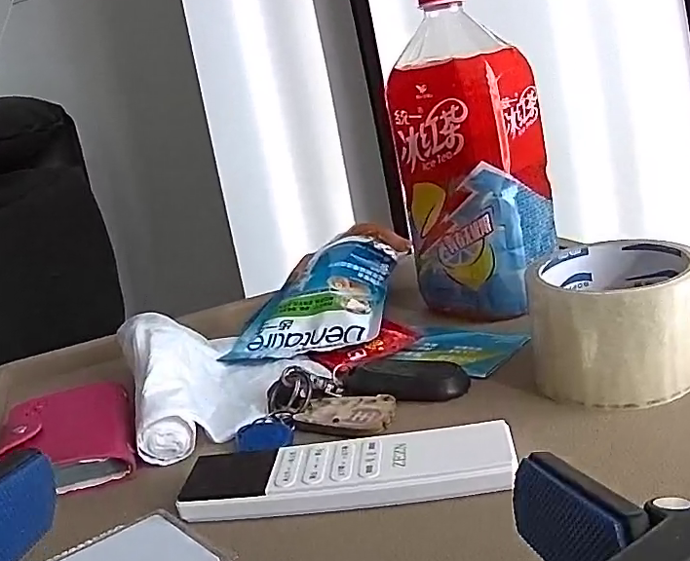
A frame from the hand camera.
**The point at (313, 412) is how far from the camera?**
About 355 millimetres from the camera.

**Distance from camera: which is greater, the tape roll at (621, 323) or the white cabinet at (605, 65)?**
My answer is the white cabinet.

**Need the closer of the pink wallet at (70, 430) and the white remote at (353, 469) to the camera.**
Pretty sure it's the white remote.

